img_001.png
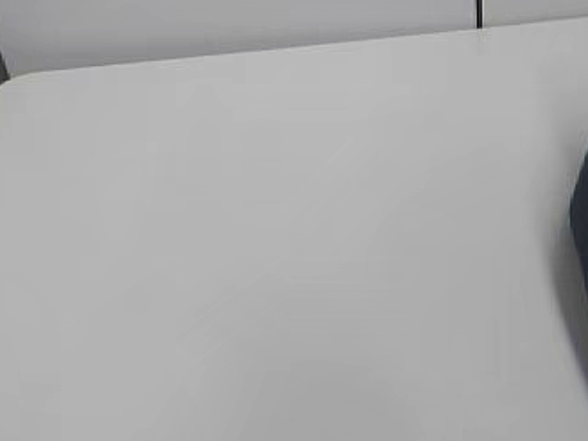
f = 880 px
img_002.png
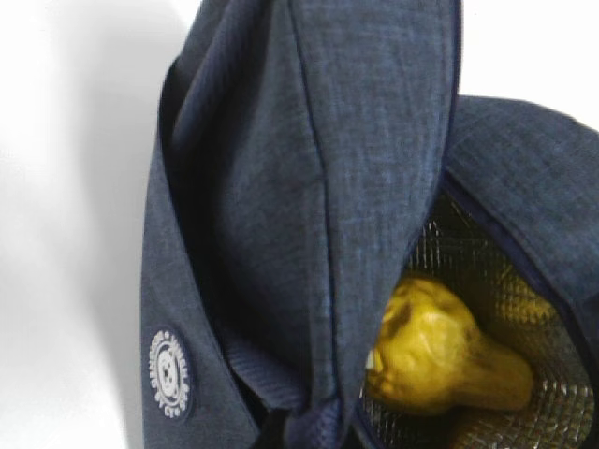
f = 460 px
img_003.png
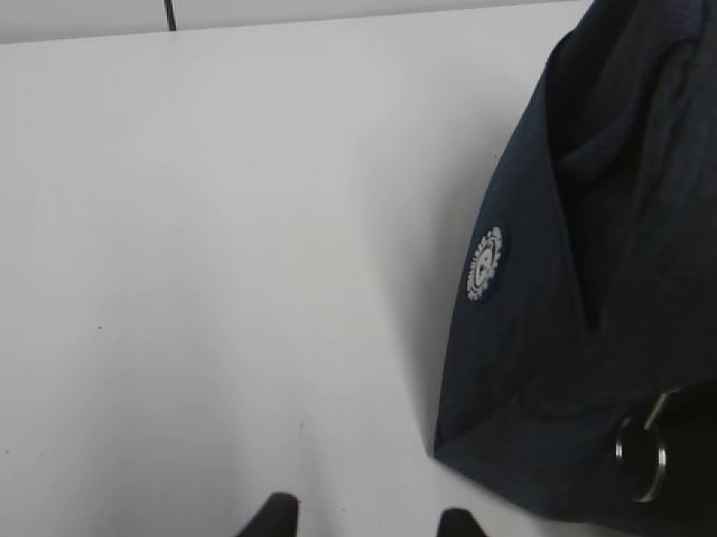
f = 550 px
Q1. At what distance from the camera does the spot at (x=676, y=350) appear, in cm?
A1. about 14.9 centimetres

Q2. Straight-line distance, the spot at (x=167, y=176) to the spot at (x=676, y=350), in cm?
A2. about 30.9 centimetres

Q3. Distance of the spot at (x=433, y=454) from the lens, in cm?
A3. about 25.8 centimetres

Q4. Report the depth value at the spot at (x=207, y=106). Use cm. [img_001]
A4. about 61.4 centimetres

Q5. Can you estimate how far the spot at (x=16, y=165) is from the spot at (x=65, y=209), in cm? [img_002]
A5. about 3.3 centimetres

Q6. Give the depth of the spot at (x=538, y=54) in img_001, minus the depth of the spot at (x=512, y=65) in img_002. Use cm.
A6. 18.3 centimetres

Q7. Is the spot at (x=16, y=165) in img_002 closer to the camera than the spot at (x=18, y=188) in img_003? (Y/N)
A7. Y

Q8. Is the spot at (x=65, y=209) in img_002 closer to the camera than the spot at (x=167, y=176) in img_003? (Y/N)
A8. Y

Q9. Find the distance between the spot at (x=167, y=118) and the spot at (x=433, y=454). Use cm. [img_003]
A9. about 29.6 centimetres

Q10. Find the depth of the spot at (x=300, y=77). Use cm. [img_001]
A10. about 61.9 centimetres

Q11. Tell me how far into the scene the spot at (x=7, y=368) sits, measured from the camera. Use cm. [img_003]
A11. about 26.7 centimetres

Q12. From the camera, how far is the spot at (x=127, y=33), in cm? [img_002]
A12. about 28.4 centimetres

